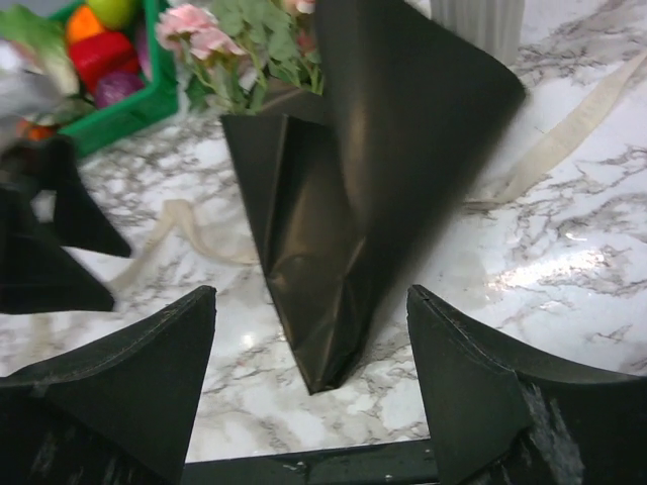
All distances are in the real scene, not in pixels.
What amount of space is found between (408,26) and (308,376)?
33.2cm

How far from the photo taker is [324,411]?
37.8 centimetres

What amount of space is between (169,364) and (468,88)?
33.7 cm

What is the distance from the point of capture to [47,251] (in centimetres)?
28.0

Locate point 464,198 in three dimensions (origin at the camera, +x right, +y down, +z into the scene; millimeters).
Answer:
(134, -45, 385)

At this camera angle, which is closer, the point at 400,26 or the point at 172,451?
the point at 172,451

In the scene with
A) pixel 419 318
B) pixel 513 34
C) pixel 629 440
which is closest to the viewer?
pixel 629 440

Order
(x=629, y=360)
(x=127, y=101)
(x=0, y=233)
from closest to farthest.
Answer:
(x=0, y=233) < (x=629, y=360) < (x=127, y=101)

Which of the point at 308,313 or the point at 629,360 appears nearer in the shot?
the point at 629,360

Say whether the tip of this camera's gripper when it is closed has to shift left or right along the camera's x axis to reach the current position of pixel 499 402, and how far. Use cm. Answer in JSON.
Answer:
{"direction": "right", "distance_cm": 3.7}

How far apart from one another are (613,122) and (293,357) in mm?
370

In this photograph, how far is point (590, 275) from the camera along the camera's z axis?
1.090ft

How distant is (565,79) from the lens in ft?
1.25

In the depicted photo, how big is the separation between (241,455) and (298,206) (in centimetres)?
25.6

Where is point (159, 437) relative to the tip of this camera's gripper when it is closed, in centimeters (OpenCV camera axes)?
(-3.6, 2.9, -5.0)

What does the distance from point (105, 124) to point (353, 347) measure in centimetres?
44.6

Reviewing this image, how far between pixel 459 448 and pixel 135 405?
75 millimetres

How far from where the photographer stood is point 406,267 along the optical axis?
37.8 centimetres

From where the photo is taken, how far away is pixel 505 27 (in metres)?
0.34

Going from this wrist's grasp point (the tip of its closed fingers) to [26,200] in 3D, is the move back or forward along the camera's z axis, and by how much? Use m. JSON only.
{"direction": "forward", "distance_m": 0.122}

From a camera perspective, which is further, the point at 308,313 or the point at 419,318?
the point at 308,313

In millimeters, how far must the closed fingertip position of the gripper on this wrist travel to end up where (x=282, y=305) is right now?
255

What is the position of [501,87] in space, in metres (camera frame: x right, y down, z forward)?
(0.159, -0.143, 0.357)

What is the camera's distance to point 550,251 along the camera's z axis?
34.8cm

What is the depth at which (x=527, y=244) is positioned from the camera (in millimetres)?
356

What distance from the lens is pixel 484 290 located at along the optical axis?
35.8 centimetres

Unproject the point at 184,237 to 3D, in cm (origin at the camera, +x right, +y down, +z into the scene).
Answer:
(-17.5, -0.8, 48.9)
